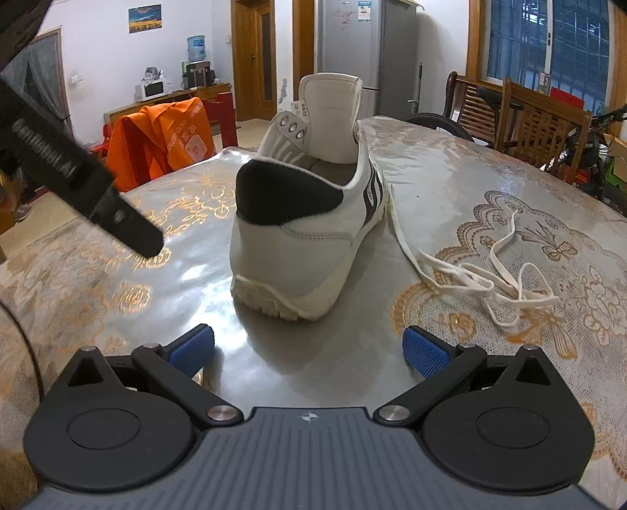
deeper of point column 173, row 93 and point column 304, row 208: point column 173, row 93
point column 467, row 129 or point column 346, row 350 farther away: point column 467, row 129
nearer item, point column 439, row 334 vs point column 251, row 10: point column 439, row 334
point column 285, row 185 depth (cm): 10.6
